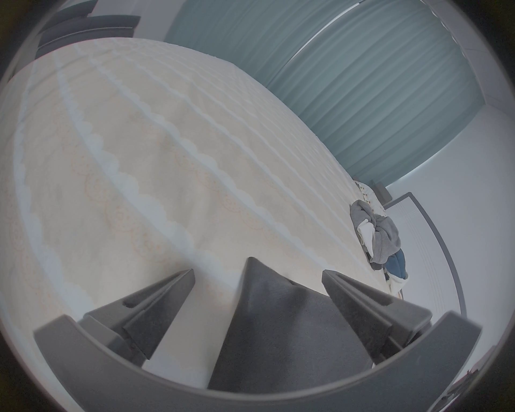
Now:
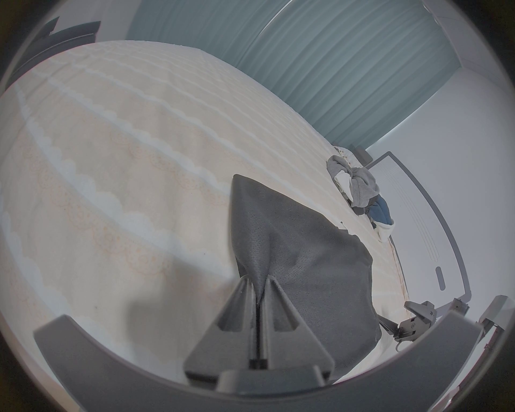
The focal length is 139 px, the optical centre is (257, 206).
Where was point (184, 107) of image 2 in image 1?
[200, 139]
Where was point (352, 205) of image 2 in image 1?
[371, 261]
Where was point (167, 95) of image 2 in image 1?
[181, 117]
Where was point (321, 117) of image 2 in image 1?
[345, 149]
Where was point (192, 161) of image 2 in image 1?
[195, 237]
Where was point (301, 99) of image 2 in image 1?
[328, 128]
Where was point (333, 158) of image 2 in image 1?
[358, 203]
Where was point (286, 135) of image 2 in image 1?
[313, 176]
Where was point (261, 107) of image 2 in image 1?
[290, 139]
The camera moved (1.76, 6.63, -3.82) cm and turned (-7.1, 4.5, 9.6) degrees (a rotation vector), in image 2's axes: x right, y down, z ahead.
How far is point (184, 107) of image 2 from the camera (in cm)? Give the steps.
Match in image 1: (200, 139)
Lens distortion: too large to triangulate
Depth: about 17.1 cm
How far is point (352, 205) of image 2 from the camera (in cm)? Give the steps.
Match in image 1: (371, 261)
Lens distortion: too large to triangulate
Depth: about 40.1 cm
